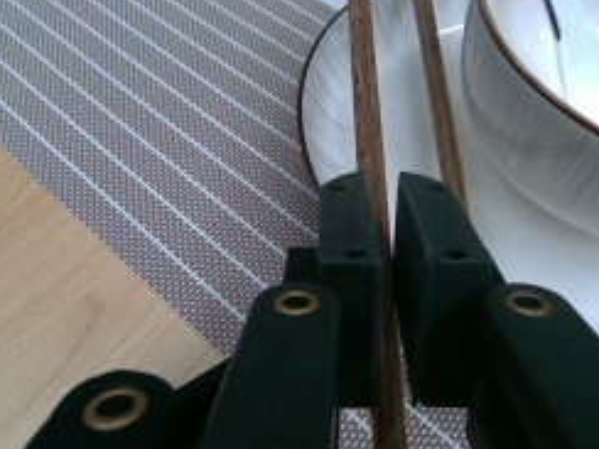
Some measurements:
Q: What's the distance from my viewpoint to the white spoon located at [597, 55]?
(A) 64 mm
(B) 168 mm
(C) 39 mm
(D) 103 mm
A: (B)
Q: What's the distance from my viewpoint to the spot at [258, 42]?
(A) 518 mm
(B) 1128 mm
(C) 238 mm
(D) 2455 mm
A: (C)
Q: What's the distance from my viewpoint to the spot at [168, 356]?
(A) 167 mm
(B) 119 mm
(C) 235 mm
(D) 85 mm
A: (A)
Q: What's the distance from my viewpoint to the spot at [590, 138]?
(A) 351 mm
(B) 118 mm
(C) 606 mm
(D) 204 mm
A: (B)
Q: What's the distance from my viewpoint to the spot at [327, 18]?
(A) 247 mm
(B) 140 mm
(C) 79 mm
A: (A)
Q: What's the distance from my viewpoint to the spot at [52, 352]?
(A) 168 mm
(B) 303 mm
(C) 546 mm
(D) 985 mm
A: (A)
